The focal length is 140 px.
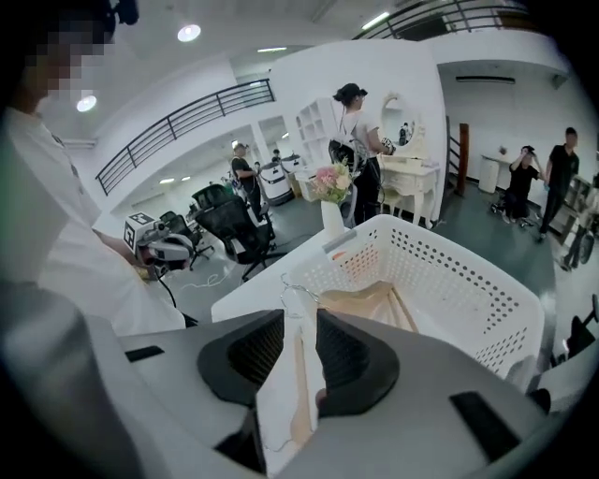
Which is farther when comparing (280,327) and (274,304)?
(274,304)

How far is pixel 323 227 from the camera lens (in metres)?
2.164

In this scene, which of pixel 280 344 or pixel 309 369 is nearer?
pixel 280 344

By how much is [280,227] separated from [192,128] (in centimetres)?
386.1

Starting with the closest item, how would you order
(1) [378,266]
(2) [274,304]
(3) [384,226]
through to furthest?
1. (3) [384,226]
2. (1) [378,266]
3. (2) [274,304]

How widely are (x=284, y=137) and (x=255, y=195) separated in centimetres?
231.6

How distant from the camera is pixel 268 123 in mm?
3369

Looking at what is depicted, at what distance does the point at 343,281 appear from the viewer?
320 mm

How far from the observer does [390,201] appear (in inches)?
59.67

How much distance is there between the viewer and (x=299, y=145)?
118.09 inches

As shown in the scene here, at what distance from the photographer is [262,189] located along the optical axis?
3.682 metres

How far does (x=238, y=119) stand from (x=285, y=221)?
335.8 centimetres

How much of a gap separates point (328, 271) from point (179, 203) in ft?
16.621

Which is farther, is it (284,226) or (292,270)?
(284,226)

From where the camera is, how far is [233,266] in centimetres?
204.2

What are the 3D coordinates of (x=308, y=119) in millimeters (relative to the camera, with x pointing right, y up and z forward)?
(160, 2337, 2242)

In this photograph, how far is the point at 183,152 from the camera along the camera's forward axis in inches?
113.72

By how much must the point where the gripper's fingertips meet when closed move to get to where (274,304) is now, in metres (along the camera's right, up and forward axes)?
(-0.078, -0.164, 0.342)

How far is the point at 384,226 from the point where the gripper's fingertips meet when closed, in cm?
28.4

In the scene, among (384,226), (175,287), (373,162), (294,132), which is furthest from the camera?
(294,132)

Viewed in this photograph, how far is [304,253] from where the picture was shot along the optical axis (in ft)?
2.007

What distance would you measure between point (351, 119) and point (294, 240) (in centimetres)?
164.8

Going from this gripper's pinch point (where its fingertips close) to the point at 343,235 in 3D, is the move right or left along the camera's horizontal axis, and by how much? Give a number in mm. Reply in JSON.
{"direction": "right", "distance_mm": 96}

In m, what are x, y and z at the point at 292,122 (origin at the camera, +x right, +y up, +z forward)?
(-0.175, 2.723, 2.704)

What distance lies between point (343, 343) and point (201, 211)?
128.2cm

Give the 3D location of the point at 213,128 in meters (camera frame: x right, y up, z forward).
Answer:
(-2.379, 3.084, 2.945)

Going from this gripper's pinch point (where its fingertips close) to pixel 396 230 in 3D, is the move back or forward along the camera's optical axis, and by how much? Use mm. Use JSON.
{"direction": "forward", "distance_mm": 168}
